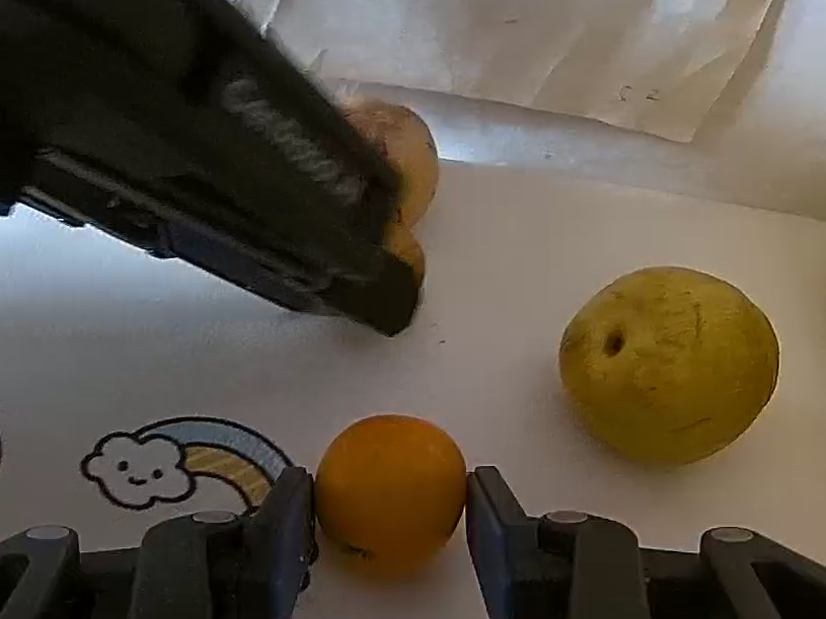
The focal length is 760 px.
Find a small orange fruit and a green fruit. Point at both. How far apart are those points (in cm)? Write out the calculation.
Small orange fruit: at (389, 491), depth ≈ 13.1 cm
Green fruit: at (671, 359), depth ≈ 17.3 cm
Difference across the image ≈ 7.0 cm
Depth difference = 17.3 - 13.1 = 4.2 cm
Distance = sqrt(difference across the image^2 + depth difference^2) = sqrt(7.0^2 + 4.2^2) = 8.2 cm
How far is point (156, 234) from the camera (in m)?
0.14
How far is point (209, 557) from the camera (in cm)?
9.2
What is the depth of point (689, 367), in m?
0.17
